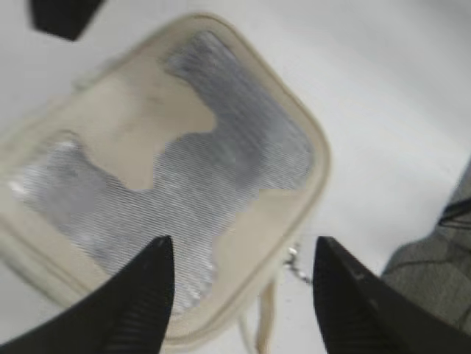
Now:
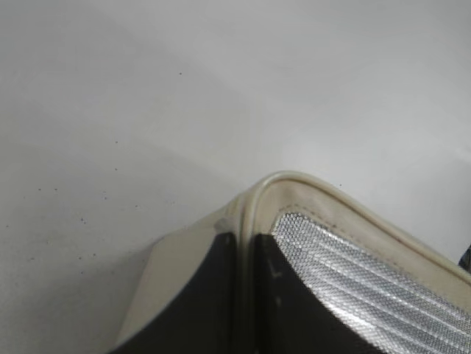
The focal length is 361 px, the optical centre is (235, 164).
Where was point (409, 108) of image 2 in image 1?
[392, 116]
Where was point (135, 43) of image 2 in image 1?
[196, 11]
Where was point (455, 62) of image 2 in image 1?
[455, 101]
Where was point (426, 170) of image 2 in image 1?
[389, 163]
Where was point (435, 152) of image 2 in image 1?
[404, 154]
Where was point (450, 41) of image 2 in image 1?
[456, 85]
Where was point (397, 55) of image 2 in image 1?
[397, 78]
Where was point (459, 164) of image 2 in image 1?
[425, 172]
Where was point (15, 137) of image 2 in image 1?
[106, 34]
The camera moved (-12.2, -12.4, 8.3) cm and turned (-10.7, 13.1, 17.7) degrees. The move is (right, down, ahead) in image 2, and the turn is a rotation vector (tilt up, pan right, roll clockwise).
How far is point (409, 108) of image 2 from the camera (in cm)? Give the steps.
In image 1: (392, 116)
Lens distortion: small
With the camera's turn undone = (392, 116) rotated by (10.7, -13.1, -17.7) degrees = (276, 18)
Shift in x = 276 - 409 = -133 px
Pixels from centre = 276 - 235 = 41 px
Depth = (focal length · move right - pixels from centre · move ahead) / shift = (361 · (-12.2) - 41 · 8.3) / (-133) = (-4404.2 - 340.3) / (-133) = -4744.5 / (-133) = 35.7 cm
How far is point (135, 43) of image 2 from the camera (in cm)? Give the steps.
In image 1: (196, 11)
Lens distortion: small
With the camera's turn undone = (196, 11) rotated by (10.7, -13.1, -17.7) degrees = (35, -53)
Shift in x = 35 - 135 = -100 px
Pixels from centre = 35 - 235 = -200 px
Depth = (focal length · move right - pixels from centre · move ahead) / shift = (361 · (-12.2) - (-200) · 8.3) / (-100) = (-4404.2 - (-1660)) / (-100) = -2744.2 / (-100) = 27.4 cm
